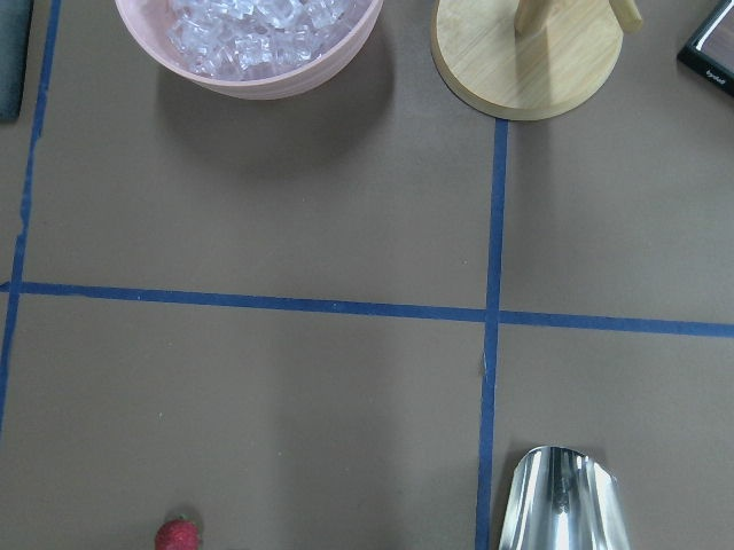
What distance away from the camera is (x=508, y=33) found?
417 millimetres

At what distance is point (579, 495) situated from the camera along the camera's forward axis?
0.376m

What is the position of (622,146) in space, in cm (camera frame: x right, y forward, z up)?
(19.8, 41.3, 9.9)

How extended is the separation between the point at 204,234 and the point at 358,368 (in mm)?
168

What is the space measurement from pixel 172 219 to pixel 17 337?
166 millimetres

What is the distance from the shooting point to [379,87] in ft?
1.435

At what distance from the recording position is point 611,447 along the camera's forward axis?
392mm

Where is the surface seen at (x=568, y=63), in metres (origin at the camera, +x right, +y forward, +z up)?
(0.155, 0.412, 0.163)

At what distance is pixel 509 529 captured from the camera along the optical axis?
0.374 metres

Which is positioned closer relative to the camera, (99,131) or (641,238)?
(641,238)

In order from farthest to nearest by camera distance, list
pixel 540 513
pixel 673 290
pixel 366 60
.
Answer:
pixel 366 60 → pixel 673 290 → pixel 540 513

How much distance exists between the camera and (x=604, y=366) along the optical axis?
398 millimetres

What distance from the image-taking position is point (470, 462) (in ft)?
1.316

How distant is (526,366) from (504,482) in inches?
3.50

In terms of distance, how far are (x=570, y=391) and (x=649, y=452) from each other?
70 mm

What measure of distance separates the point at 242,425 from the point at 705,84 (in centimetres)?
45.2

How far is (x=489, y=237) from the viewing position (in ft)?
1.366

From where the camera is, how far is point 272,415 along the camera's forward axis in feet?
1.377

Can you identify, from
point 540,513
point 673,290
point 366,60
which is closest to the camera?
point 540,513

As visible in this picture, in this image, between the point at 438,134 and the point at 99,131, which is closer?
the point at 438,134

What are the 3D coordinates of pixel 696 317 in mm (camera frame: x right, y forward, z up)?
(245, 395, -33)

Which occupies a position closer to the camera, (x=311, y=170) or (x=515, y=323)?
(x=515, y=323)

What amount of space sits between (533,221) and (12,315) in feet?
1.445
